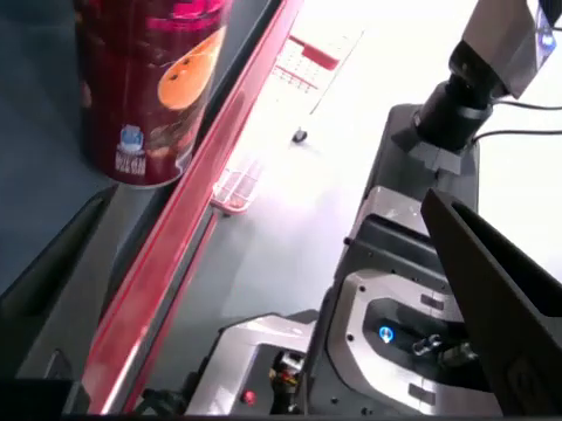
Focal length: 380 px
Of the surface at (365, 284) and the surface at (278, 323), nearest the camera position is the surface at (365, 284).
The distance from the camera to the surface at (426, 282) exceeds that to the surface at (189, 45) by 0.322 m.
Of the surface at (127, 34) and the surface at (488, 280), the camera is farther from the surface at (127, 34).
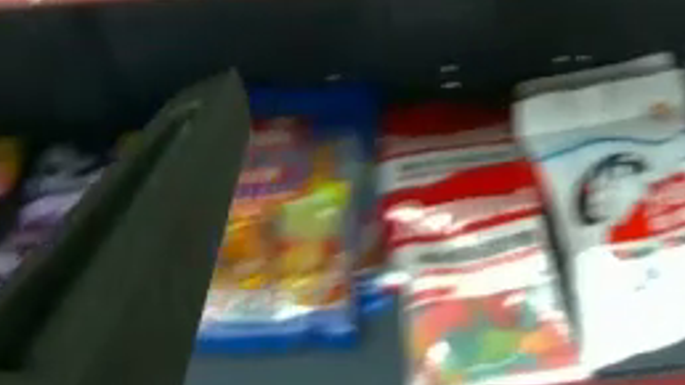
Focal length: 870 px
Of the surface at (33, 147) and the surface at (280, 205), nearest the camera position is the surface at (280, 205).
The distance from the camera to the surface at (67, 35) exceeds that to the surface at (455, 219) by 0.103 m.
Of the surface at (516, 269) and the surface at (611, 43), the camera is farther from the surface at (611, 43).
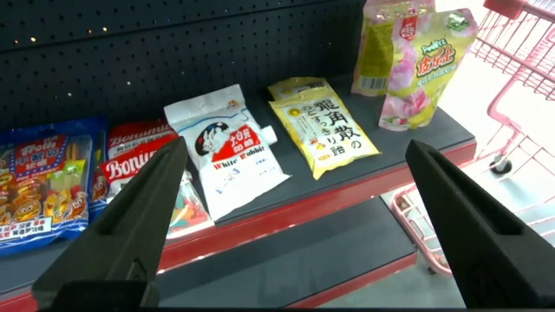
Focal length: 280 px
Of the surface at (520, 253) and the surface at (206, 138), nearest the camera position is the surface at (520, 253).
